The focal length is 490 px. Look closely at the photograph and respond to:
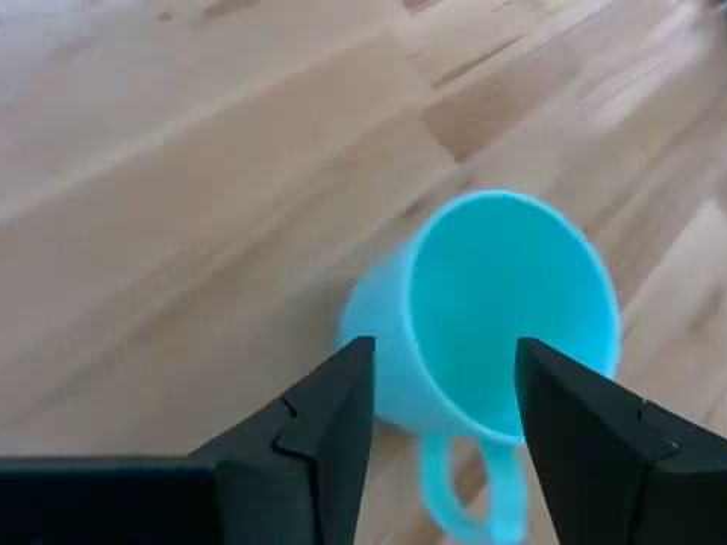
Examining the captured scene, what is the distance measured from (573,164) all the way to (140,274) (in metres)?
0.259

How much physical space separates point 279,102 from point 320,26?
5.7cm

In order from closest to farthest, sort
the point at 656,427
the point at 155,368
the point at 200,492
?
the point at 200,492 → the point at 656,427 → the point at 155,368

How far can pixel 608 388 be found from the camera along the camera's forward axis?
0.075 metres

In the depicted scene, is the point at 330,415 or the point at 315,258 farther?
the point at 315,258

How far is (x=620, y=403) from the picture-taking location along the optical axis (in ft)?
0.227

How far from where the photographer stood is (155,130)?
231 millimetres

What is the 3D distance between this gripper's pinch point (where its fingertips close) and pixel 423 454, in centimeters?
13.1

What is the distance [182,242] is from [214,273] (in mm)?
19

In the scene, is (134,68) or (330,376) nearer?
(330,376)

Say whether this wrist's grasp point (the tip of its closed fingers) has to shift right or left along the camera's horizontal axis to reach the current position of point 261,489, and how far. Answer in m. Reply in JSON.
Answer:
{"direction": "left", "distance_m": 0.029}

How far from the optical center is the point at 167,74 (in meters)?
0.240

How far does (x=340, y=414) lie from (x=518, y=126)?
277mm

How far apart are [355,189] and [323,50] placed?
3.24 inches

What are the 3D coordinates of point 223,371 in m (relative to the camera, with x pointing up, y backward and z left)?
(-0.042, -0.213, 0.058)

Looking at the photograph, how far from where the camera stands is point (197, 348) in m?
0.212

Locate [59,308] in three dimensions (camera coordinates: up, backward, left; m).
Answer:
(-0.014, -0.201, 0.117)

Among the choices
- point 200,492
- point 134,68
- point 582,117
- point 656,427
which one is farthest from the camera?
point 582,117

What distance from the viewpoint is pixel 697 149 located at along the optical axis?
355 mm

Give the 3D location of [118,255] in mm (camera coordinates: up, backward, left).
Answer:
(7, -213, 101)

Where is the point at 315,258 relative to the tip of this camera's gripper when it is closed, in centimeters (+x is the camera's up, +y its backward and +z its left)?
(2.7, -13.0, 4.3)

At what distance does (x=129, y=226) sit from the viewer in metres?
0.217

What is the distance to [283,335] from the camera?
224mm

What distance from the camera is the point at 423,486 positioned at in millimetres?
223

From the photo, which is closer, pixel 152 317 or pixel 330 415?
pixel 330 415

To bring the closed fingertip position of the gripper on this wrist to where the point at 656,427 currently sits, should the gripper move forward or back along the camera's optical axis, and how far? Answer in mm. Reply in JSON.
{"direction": "back", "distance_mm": 46}

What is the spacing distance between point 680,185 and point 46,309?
0.389m
